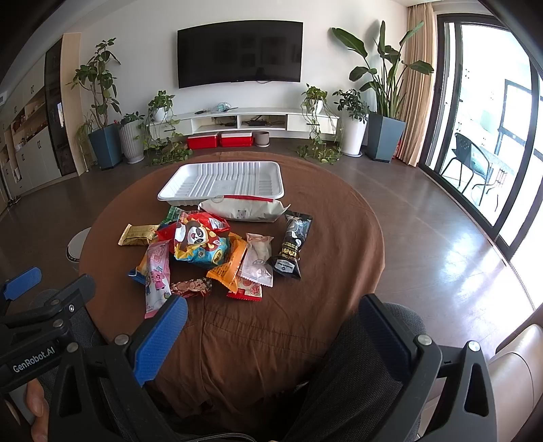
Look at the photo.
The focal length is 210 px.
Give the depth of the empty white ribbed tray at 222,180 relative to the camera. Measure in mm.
518 mm

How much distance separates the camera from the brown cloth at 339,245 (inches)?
13.9 in

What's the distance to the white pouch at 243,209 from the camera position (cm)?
36.2 cm

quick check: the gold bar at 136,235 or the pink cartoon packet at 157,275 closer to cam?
the pink cartoon packet

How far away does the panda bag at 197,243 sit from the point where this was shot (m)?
0.217 m

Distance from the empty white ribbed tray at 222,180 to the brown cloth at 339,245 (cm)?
33.9 cm

